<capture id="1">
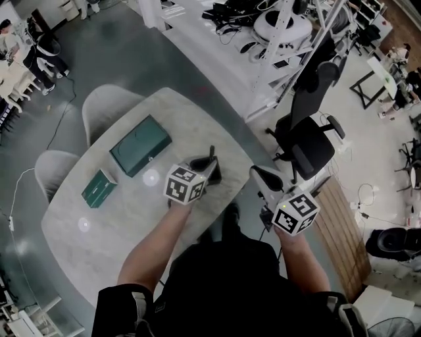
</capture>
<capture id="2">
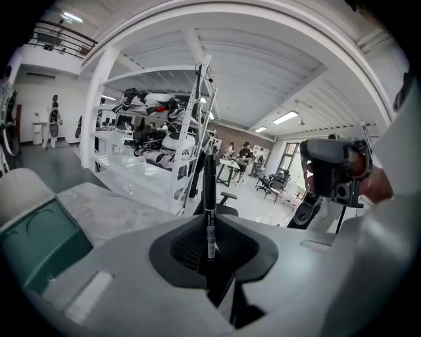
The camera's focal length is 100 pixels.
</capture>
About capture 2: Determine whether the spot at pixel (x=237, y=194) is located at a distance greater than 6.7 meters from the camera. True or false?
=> False.
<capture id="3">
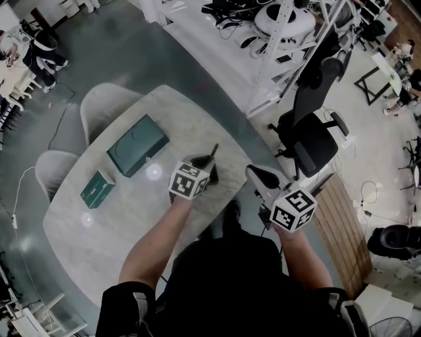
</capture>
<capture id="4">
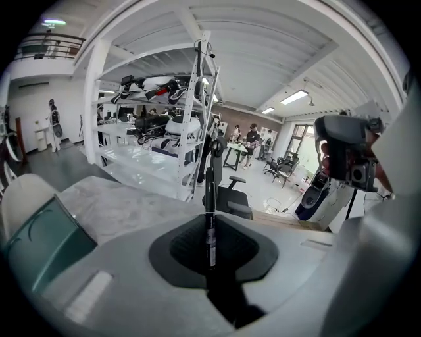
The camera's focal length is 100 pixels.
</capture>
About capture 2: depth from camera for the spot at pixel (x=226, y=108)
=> The camera's distance to the spot at pixel (x=226, y=108) comes out to 4.08 meters.
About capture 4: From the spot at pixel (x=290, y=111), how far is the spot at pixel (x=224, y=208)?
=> The Euclidean distance from the spot at pixel (x=290, y=111) to the spot at pixel (x=224, y=208) measures 5.43 meters.
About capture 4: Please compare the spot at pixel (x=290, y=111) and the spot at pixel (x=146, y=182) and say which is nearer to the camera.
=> Between the spot at pixel (x=290, y=111) and the spot at pixel (x=146, y=182), the one that comes first in depth is the spot at pixel (x=146, y=182).
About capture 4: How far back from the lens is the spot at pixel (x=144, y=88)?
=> Looking through the camera, the spot at pixel (x=144, y=88) is about 0.61 meters away.
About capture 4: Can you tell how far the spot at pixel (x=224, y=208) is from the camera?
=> The z-distance from the camera to the spot at pixel (x=224, y=208) is 1.08 meters.
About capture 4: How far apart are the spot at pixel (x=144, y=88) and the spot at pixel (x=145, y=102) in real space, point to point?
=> The direct distance between the spot at pixel (x=144, y=88) and the spot at pixel (x=145, y=102) works out to 0.72 meters.
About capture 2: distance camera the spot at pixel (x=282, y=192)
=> The z-distance from the camera to the spot at pixel (x=282, y=192) is 3.18 meters.
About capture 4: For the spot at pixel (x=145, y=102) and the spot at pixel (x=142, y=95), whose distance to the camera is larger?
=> Of the spot at pixel (x=145, y=102) and the spot at pixel (x=142, y=95), the camera is farther from the spot at pixel (x=145, y=102).
